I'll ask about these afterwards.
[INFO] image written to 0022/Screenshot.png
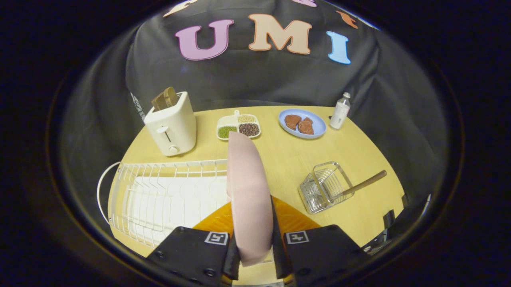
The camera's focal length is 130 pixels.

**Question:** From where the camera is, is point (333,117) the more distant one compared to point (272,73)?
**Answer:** no

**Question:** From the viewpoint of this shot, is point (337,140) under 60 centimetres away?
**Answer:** yes

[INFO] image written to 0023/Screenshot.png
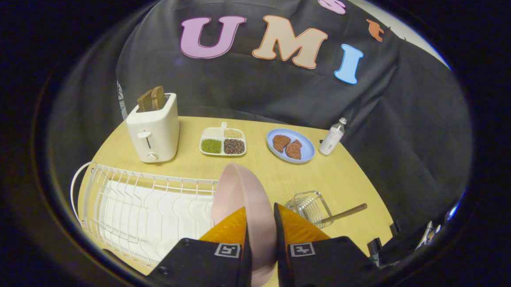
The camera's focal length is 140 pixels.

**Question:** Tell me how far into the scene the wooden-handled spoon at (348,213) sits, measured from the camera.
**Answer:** 20.3 centimetres

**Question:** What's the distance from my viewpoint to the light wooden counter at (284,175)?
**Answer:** 45.0 centimetres

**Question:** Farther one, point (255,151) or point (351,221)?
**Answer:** point (255,151)

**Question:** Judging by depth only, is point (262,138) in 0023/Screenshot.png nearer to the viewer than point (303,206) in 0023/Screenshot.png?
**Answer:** no

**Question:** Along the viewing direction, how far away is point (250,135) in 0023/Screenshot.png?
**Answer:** 62.7 centimetres

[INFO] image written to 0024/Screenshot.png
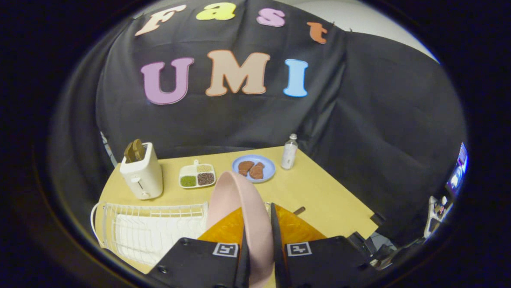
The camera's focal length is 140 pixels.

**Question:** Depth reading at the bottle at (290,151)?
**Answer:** 66.3 centimetres

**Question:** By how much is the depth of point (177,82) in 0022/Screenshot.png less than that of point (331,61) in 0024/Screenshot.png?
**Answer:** 24.8 centimetres

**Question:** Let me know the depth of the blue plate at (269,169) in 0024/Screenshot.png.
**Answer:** 67.7 centimetres

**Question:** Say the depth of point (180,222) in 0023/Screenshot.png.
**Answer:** 24.0 centimetres

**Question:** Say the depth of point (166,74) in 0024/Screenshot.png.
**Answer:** 59.4 centimetres

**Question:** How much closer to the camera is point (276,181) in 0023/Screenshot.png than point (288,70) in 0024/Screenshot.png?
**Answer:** 39.7 centimetres

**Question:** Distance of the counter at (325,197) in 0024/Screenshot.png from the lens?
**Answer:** 51.5 centimetres

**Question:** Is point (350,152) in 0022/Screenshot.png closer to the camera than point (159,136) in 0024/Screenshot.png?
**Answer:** yes

